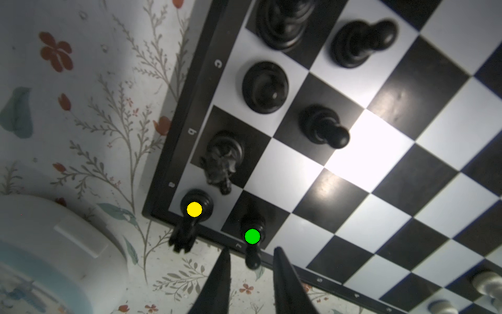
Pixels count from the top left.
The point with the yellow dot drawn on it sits 38 mm from the gripper's fingertips.
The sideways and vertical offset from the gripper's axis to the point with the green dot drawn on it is 2 mm right and 5 mm up.
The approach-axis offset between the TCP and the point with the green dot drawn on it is 9 mm.
